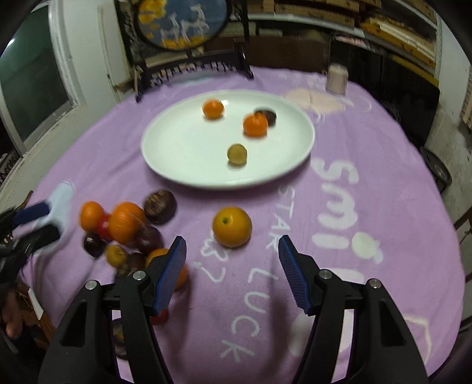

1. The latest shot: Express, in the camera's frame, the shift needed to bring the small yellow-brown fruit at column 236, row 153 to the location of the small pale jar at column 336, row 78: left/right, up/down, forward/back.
right 11.4 inches, up 11.0 inches and forward 6.4 inches
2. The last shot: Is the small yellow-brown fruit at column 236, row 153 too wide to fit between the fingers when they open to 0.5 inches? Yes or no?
yes
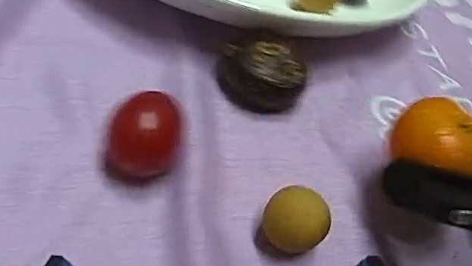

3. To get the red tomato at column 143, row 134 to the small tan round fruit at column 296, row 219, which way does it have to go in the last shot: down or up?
down
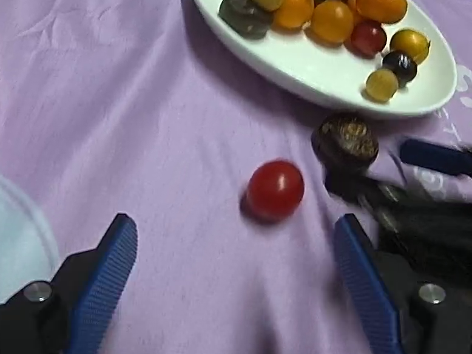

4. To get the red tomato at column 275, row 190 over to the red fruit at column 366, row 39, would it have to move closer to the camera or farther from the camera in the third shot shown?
farther
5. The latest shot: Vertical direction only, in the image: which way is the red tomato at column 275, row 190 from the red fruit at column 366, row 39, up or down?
down
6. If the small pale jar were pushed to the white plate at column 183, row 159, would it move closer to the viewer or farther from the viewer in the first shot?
closer
